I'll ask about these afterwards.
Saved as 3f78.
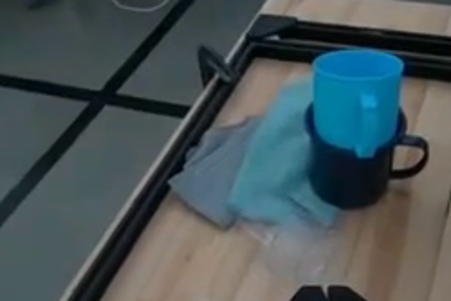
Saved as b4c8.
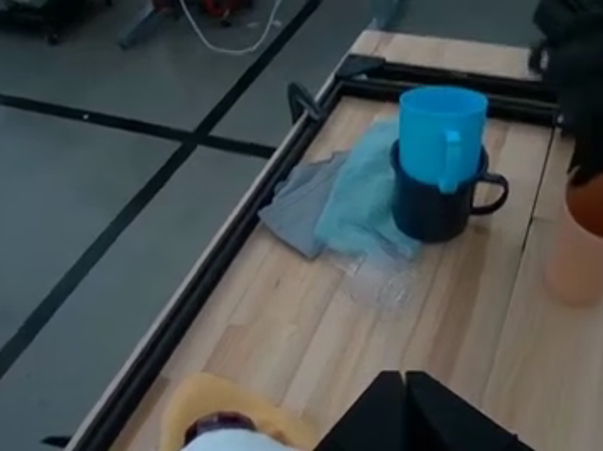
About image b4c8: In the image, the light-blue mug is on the right.
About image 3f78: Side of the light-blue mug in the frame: right.
